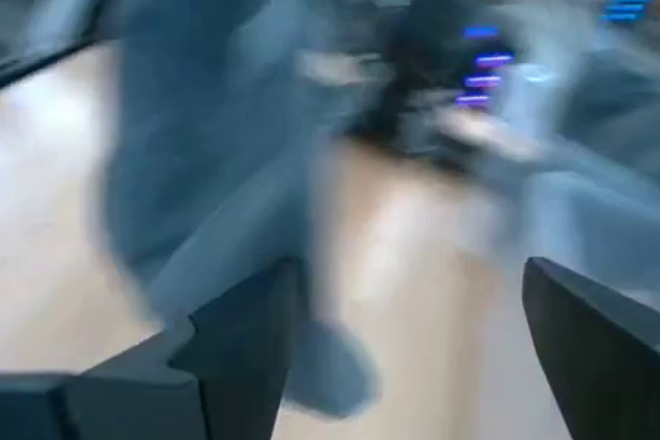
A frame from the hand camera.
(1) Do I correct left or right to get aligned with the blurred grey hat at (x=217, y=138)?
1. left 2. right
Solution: 1
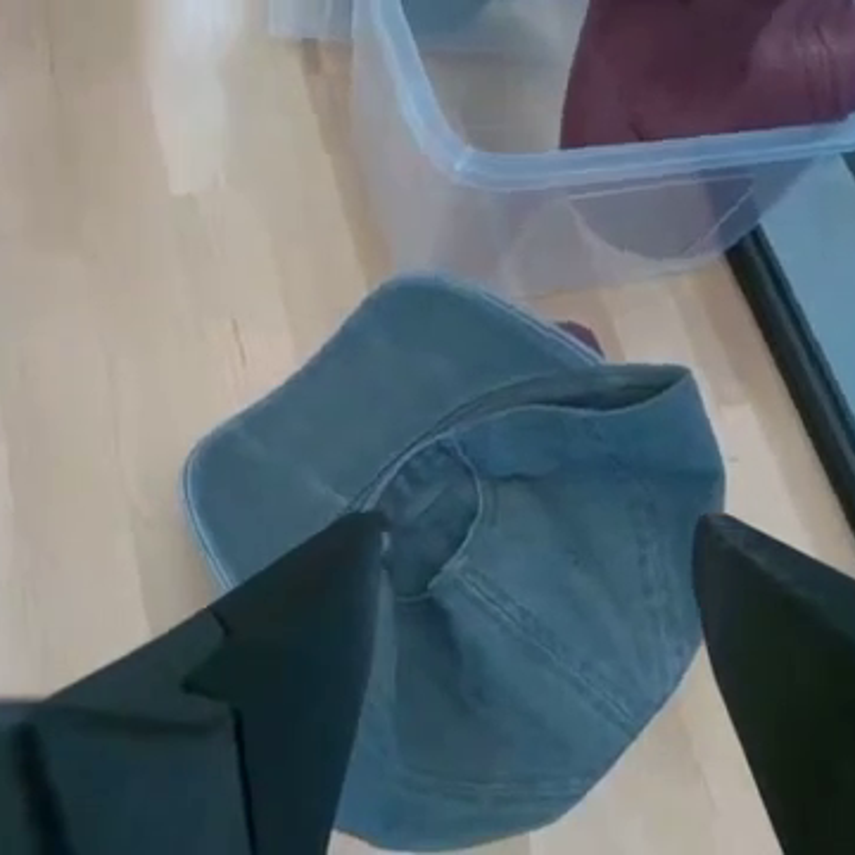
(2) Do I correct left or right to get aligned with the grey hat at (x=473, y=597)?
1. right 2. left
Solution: 2
